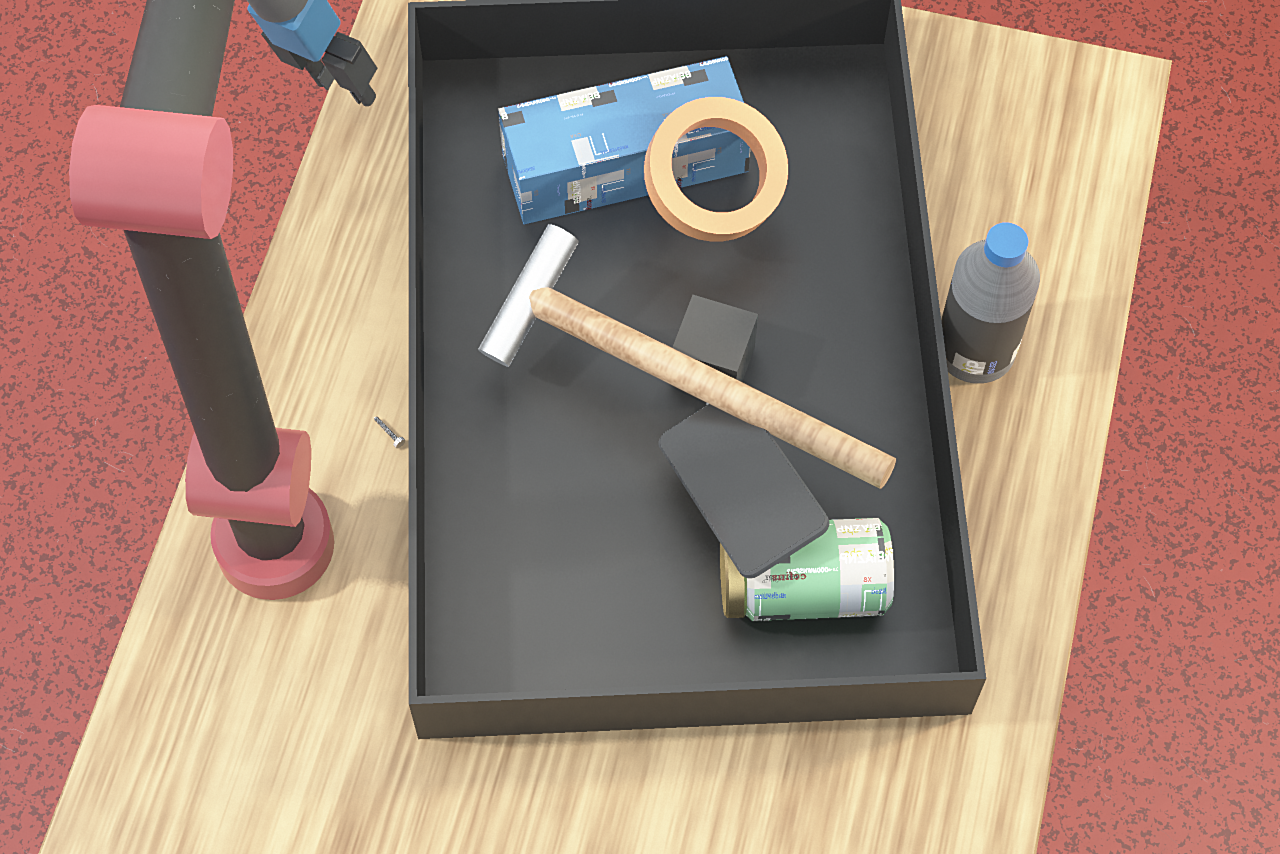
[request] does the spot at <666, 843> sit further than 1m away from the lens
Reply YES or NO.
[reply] YES
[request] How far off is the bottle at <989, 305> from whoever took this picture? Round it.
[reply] The bottle at <989, 305> sits about 1.6m away.
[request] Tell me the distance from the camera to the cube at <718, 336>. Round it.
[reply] Around 1.7m.
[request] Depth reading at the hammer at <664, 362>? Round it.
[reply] Approximately 1.6m.
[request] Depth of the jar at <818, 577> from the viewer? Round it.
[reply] Somewhere near 1.6m.
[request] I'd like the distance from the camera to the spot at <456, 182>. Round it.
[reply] I'd say 1.8m.
